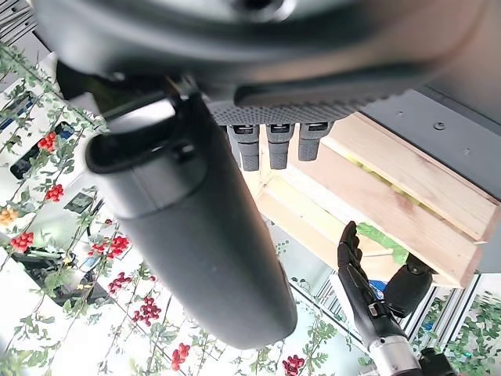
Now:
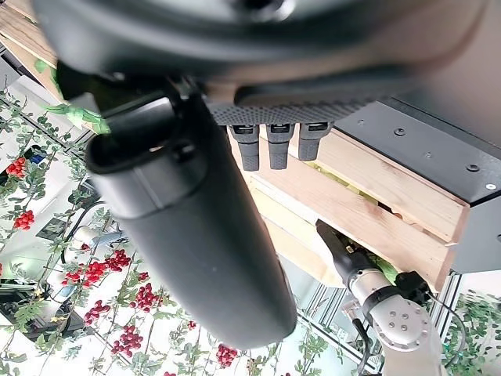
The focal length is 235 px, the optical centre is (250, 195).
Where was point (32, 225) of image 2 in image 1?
[61, 198]
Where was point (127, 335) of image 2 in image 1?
[147, 306]
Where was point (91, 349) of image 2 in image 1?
[110, 317]
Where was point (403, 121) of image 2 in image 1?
[444, 114]
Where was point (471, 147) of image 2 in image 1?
out of view
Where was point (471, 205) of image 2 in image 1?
out of view
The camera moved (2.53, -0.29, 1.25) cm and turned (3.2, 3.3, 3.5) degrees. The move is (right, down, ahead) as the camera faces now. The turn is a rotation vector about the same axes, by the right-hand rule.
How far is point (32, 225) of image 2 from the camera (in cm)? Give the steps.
Match in image 1: (61, 198)
Lens distortion: small
Corrected for the turn = (61, 198) rotated by (-3.2, -3.3, -3.5) degrees = (38, 224)
Parallax in x = 38 - 32 = 6 px, too small to triangulate
Depth ~ 114.7 cm
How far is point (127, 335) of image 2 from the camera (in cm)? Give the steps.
Match in image 1: (147, 306)
Lens distortion: small
Corrected for the turn = (147, 306) rotated by (-3.2, -3.3, -3.5) degrees = (135, 333)
Parallax in x = 135 - 127 = 8 px, too small to triangulate
Depth ~ 103.6 cm
